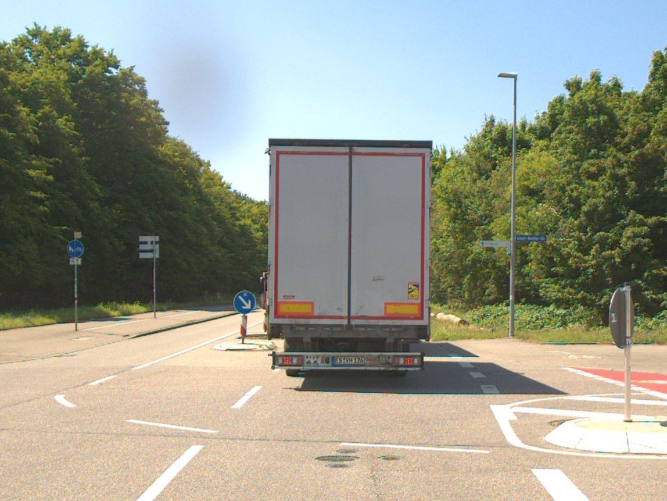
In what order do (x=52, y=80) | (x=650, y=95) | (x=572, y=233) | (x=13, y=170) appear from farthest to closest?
(x=52, y=80)
(x=13, y=170)
(x=650, y=95)
(x=572, y=233)

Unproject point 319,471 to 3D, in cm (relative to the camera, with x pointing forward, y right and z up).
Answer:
(783, -12, -177)

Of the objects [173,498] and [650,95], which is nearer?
[173,498]

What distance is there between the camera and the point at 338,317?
14.1 meters

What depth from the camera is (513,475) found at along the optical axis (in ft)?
25.2

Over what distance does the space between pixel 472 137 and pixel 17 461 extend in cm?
5197

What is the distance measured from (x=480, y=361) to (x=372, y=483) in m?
14.7

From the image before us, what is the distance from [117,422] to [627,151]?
26.1 metres

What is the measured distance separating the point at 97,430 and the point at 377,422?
10.3ft

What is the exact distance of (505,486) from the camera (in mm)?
7238

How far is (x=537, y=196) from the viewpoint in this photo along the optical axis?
4103cm

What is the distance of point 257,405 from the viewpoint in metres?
12.6

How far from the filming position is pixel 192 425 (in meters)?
10.8

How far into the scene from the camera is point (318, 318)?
46.3 feet

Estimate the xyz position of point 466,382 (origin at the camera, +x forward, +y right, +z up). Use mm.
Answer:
(16111, 2295, -2165)

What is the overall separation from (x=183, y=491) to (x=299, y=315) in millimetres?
7101

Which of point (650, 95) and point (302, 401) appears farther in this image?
point (650, 95)

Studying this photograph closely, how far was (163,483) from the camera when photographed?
7.39m

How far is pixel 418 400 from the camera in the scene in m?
13.1

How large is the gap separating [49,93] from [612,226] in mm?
42337

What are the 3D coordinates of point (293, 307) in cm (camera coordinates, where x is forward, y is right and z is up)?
(1409, -59, -82)

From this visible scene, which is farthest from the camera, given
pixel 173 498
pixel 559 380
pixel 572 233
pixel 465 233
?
pixel 465 233

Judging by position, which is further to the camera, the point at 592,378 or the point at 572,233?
the point at 572,233
